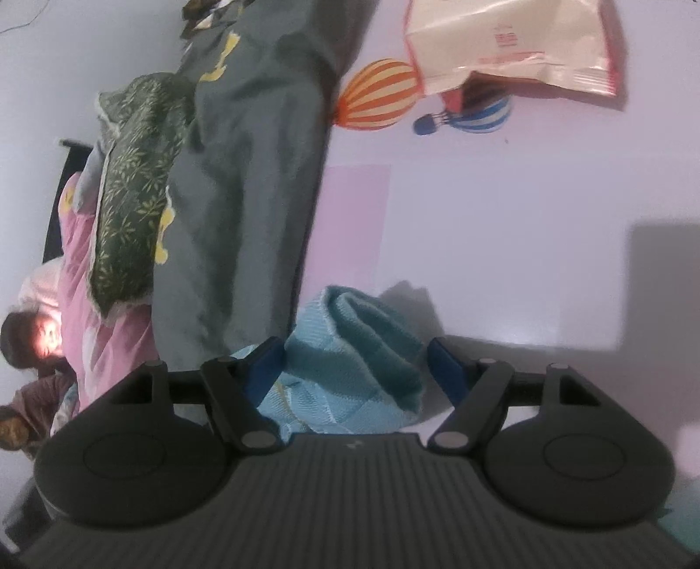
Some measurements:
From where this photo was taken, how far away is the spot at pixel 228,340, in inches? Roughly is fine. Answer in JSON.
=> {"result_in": 9}
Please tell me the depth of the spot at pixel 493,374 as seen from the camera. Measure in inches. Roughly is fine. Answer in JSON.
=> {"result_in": 3}
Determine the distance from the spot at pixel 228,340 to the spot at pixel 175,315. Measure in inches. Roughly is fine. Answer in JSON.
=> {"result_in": 2}
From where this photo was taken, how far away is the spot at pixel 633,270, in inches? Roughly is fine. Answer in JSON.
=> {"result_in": 4}
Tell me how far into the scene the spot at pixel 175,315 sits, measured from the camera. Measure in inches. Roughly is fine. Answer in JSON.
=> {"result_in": 9}
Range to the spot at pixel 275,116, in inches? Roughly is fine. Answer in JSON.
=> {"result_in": 8}
